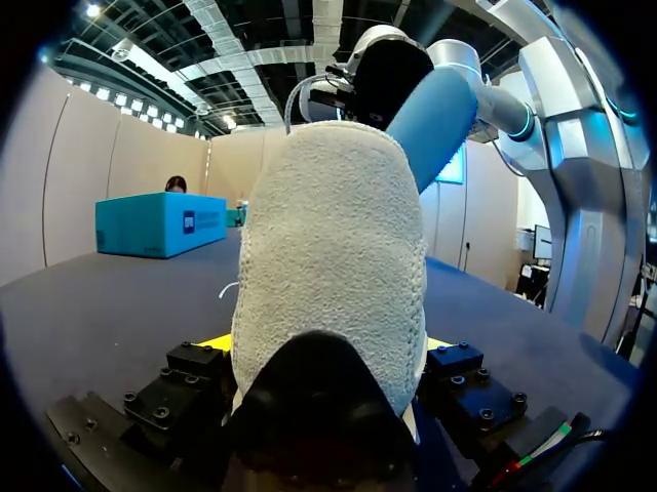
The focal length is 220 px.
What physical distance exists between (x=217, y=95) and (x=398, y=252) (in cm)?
609.9

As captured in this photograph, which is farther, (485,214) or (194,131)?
(194,131)

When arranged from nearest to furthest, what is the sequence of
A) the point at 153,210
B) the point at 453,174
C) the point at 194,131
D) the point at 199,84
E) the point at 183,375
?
the point at 183,375
the point at 153,210
the point at 453,174
the point at 199,84
the point at 194,131

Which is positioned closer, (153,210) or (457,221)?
(153,210)

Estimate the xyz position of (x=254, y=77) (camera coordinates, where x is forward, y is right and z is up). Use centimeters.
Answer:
(325.8, -151.0, 362.6)

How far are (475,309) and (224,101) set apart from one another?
6251 millimetres

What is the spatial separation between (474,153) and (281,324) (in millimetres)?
2812

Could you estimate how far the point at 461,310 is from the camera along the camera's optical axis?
0.223m

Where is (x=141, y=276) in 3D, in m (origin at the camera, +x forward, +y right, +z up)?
(0.254, -0.299, -0.041)

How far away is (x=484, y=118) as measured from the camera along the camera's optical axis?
0.342m

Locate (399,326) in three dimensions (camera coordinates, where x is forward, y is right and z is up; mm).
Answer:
(65, 24, -25)

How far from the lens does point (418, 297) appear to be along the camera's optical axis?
0.069 metres

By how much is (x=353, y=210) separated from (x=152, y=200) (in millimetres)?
467

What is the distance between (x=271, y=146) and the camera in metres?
2.301

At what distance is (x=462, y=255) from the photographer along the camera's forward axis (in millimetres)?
2129

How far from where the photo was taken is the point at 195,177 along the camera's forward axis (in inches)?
92.22

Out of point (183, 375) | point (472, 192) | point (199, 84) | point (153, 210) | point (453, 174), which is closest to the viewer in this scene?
point (183, 375)

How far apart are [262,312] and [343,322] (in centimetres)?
2.6

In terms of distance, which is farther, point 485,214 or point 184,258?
point 485,214

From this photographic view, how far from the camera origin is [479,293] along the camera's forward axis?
0.906ft

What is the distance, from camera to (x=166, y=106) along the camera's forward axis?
336.5 centimetres

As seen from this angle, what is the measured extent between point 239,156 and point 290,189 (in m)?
2.804

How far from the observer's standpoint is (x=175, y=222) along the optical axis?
38.9cm
